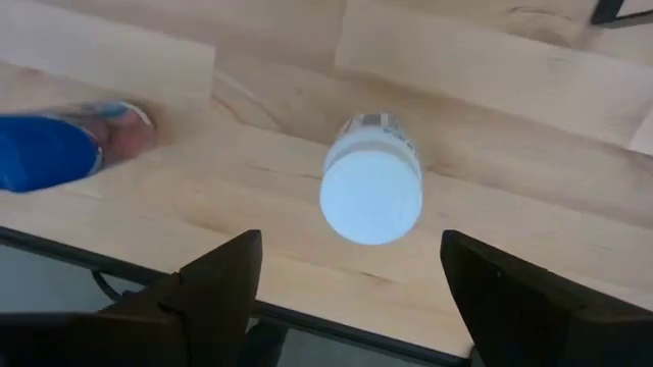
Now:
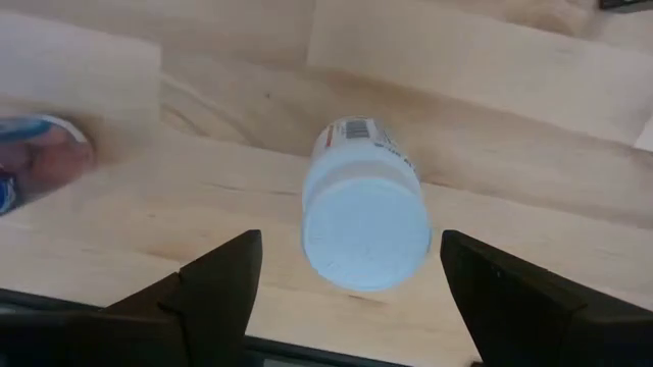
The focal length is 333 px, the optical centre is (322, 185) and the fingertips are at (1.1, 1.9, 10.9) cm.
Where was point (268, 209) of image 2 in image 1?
[295, 190]
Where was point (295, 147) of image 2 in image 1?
[321, 136]
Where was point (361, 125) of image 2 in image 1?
[376, 117]
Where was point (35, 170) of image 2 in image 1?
[112, 145]
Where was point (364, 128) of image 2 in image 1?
[378, 119]
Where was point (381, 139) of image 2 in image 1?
[390, 127]
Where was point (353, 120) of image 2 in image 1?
[371, 114]
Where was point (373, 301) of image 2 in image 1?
[384, 279]
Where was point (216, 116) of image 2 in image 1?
[257, 108]
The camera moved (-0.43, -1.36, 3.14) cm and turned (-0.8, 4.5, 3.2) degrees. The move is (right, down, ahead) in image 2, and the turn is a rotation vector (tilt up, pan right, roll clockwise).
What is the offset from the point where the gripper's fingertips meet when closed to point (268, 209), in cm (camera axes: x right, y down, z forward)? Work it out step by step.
Same point in image 1: (295, 190)
Lens distortion: small
Corrected for the turn = (295, 190) rotated by (0.8, -4.5, -3.2) degrees = (269, 188)
Parallax in y = 188 - 209 = -21 px
Pixels from centre = 188 - 185 = 3 px
Depth = (focal length * move down - pixels from centre * move ahead) / parallax = (333 * (-1.36) - 3 * 3.14) / (-21) = (-452.88 - 9.42) / (-21) = -462.3 / (-21) = 22.0 cm
Right of the camera = (x - centre x) * depth / focal length = (268 - 322) * 22.0 / 333 = -3.6 cm
Down from the camera = (y - centre y) * depth / focal length = (209 - 185) * 22.0 / 333 = 1.6 cm
Offset = (right, down, depth) - fingertips = (-3.6, 1.6, 22.0) - (1.1, 1.9, 10.9) = (-4.7, -0.3, 11.1) cm
Between the fingers? no
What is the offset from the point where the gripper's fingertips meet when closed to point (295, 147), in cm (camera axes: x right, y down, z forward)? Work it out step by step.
Same point in image 1: (321, 136)
Lens distortion: small
Corrected for the turn = (321, 136) rotated by (0.8, -4.5, -3.2) degrees = (292, 132)
Parallax in y = 132 - 147 = -15 px
Pixels from centre = 132 - 185 = -53 px
Depth = (focal length * move down - pixels from centre * move ahead) / parallax = (333 * (-1.36) - (-53) * 3.14) / (-15) = (-452.88 - (-166.42)) / (-15) = -286.46 / (-15) = 19.1 cm
Right of the camera = (x - centre x) * depth / focal length = (295 - 322) * 19.1 / 333 = -1.5 cm
Down from the camera = (y - centre y) * depth / focal length = (147 - 185) * 19.1 / 333 = -2.2 cm
Offset = (right, down, depth) - fingertips = (-1.5, -2.2, 19.1) - (1.1, 1.9, 10.9) = (-2.6, -4.1, 8.2) cm
Between the fingers? no
